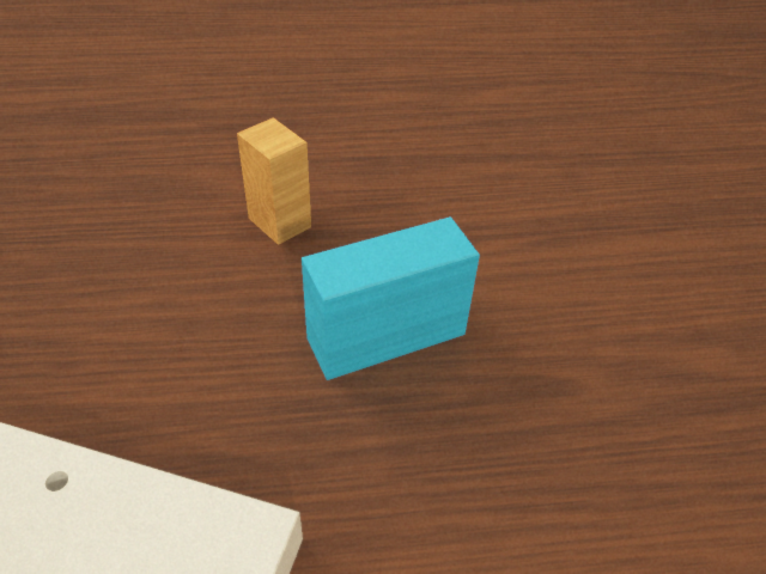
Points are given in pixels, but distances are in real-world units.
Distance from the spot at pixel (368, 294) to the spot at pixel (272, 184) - 86 millimeters
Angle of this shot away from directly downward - 43 deg
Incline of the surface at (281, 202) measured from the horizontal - 90 deg
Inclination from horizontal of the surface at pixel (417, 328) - 90 deg
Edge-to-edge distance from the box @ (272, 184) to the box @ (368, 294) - 61 millimeters
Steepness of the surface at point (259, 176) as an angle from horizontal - 90 deg
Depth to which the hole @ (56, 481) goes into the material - 7 millimeters
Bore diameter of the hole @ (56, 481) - 7 millimeters
